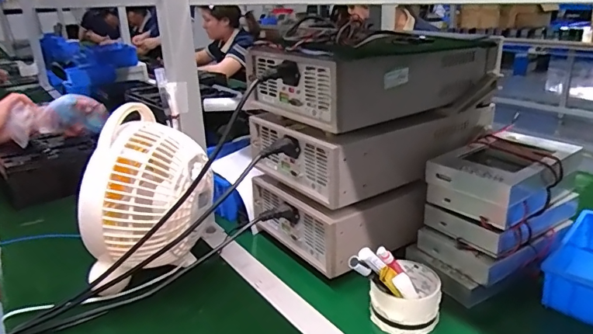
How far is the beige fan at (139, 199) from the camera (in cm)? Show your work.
Endpoints: (144, 105), (144, 268)
True size ≈ 23.4 cm
Apparent size = 268 - 105 = 163 px
Focal length ≈ 450 px
Depth = focal length * true size / apparent size = 450 * 23.4 / 163 = 64.6 cm
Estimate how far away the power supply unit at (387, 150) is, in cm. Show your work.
Endpoints: (250, 137), (490, 126)
True size ≈ 38.9 cm
Apparent size = sqrt((490 - 250)^2 + (137 - 126)^2) = 240 px
Depth = focal length * true size / apparent size = 450 * 38.9 / 240 = 72.9 cm
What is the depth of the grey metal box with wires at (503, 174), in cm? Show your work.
Endpoints: (426, 163), (569, 192)
True size ≈ 20.8 cm
Apparent size = sqrt((569 - 426)^2 + (192 - 163)^2) = 146 px
Depth = focal length * true size / apparent size = 450 * 20.8 / 146 = 64.1 cm
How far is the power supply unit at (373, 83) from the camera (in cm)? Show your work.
Endpoints: (247, 75), (498, 74)
True size ≈ 38.6 cm
Apparent size = sqrt((498 - 247)^2 + (75 - 74)^2) = 251 px
Depth = focal length * true size / apparent size = 450 * 38.6 / 251 = 69.2 cm
